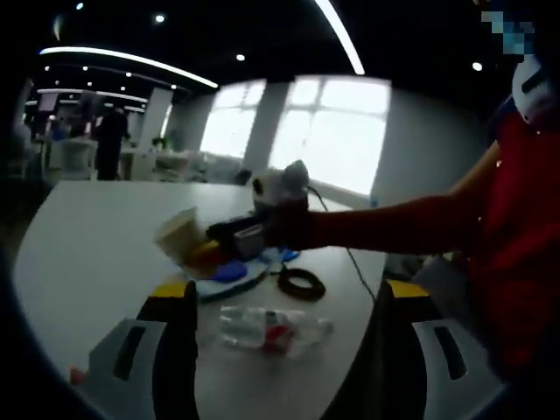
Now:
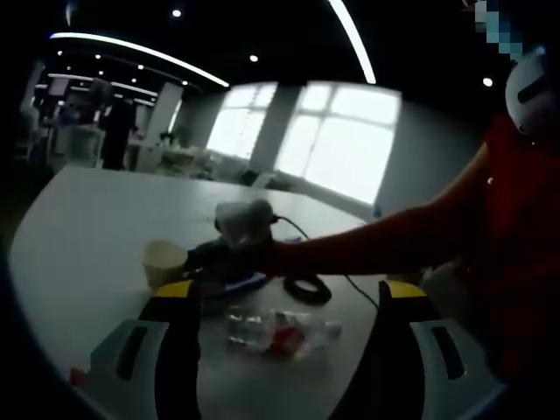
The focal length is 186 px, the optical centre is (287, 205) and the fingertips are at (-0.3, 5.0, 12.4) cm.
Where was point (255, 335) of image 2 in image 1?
[248, 334]
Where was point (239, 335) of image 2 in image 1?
[232, 334]
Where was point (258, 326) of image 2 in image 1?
[251, 325]
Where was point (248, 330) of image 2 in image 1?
[241, 328]
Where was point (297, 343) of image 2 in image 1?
[289, 341]
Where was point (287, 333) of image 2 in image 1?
[278, 332]
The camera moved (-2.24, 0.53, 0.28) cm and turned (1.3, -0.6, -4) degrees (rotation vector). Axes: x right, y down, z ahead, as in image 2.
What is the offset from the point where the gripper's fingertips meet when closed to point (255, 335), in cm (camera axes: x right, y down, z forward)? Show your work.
Match in image 1: (248, 334)
Lens distortion: too large to triangulate
Depth ≈ 19.7 cm
Right of the camera ≈ -4.2 cm
Down from the camera ≈ 17.0 cm
From the fingertips = (right, down, depth) − fingertips = (-4.2, 17.0, 19.7) − (-0.3, 5.0, 12.4) = (-3.9, 12.0, 7.3) cm
Would closing now pinch that exact spot? no
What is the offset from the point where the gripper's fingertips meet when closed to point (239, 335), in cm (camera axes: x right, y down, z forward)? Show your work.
Match in image 1: (232, 334)
Lens distortion: too large to triangulate
Depth ≈ 19.4 cm
Right of the camera ≈ -6.3 cm
Down from the camera ≈ 17.1 cm
From the fingertips = (right, down, depth) − fingertips = (-6.3, 17.1, 19.4) − (-0.3, 5.0, 12.4) = (-6.0, 12.1, 7.0) cm
Would closing now pinch that exact spot? no
